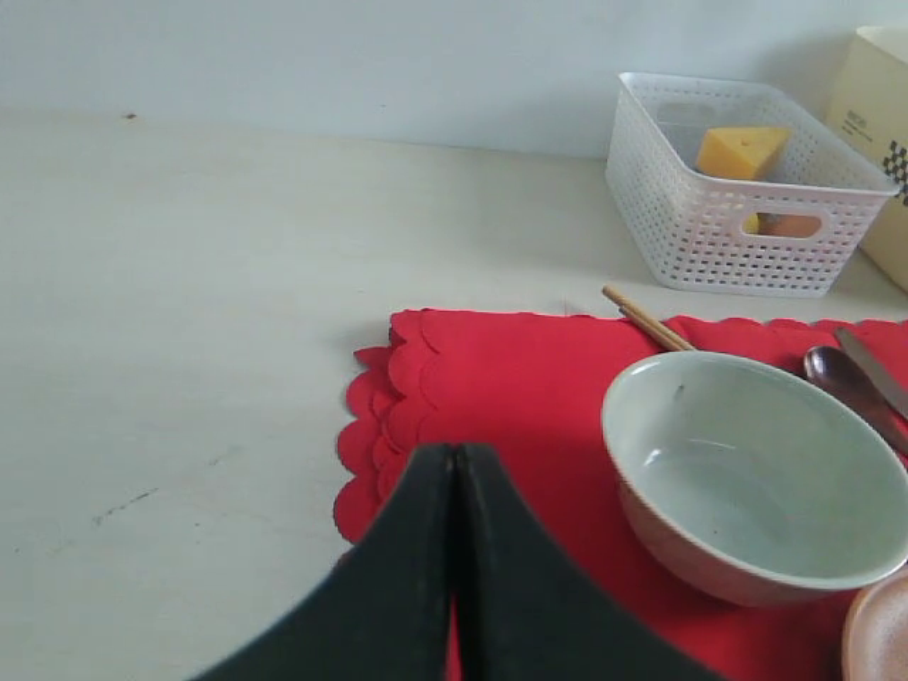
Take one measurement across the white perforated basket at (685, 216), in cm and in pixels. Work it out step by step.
Actual size ~ 22.3 cm
Opposite edges: (605, 176), (885, 200)
Size in the image = sqrt((885 - 605)**2 + (200 - 176)**2) = 281 px
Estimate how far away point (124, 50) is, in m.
0.610
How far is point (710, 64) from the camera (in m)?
0.628
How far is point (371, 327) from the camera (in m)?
0.429
